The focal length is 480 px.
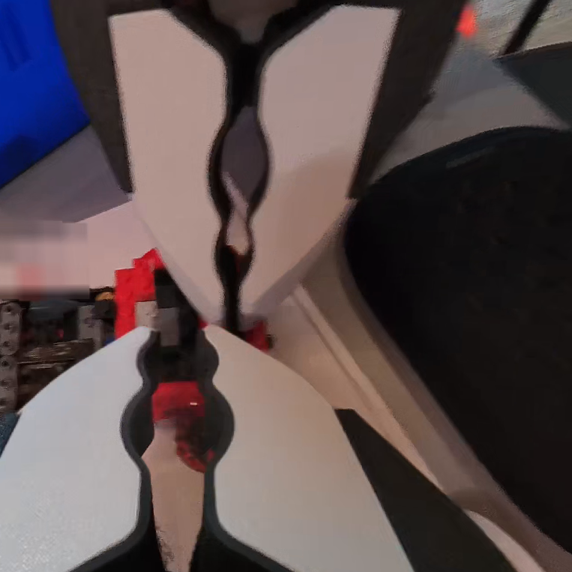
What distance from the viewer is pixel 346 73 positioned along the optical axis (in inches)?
4.89

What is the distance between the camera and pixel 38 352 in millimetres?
173

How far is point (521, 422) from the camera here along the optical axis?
0.599ft

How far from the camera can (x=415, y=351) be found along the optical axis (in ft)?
0.67

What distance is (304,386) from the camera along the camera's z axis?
10.3cm

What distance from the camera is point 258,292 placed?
14.8 centimetres

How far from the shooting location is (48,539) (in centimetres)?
6.0

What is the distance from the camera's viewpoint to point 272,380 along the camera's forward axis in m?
0.10

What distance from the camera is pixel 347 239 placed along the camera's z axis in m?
0.23
